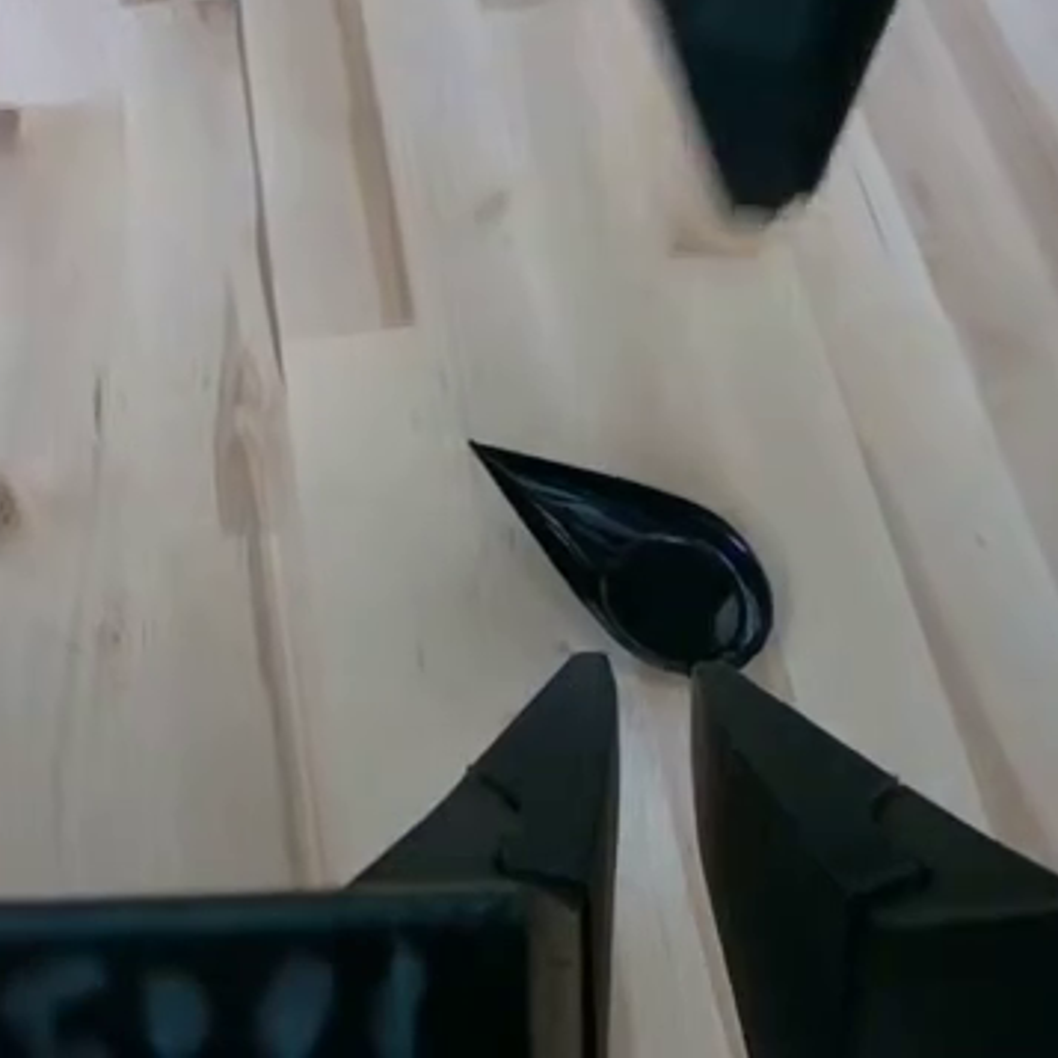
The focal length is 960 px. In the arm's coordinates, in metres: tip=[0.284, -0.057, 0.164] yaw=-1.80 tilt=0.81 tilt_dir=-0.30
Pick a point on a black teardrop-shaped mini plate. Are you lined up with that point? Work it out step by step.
Black teardrop-shaped mini plate: at (659, 564)
Spot straight below the gripper: (577, 876)
Offset right in the picture ~ 0.022 m
Offset up in the picture ~ 0.084 m
Picture right, in the arm's axes = (cos(yaw), sin(yaw)) = (cos(-1.80), sin(-1.80)) = (-0.227, -0.974)
Picture up, in the arm's axes = (-sin(yaw), cos(yaw)) = (0.974, -0.227)
Move = offset right * picture right + offset up * picture up = 0.022 * (-0.227, -0.974) + 0.084 * (0.974, -0.227) = (0.077, -0.040) m
New position = tip + move = (0.284, -0.057) + (0.077, -0.040) = (0.361, -0.097) m
Length of the move = sqrt(0.077**2 + (-0.040)**2) = 0.087 m
Lined up (within 0.02 m)? 0.087 >= 0.02, so no
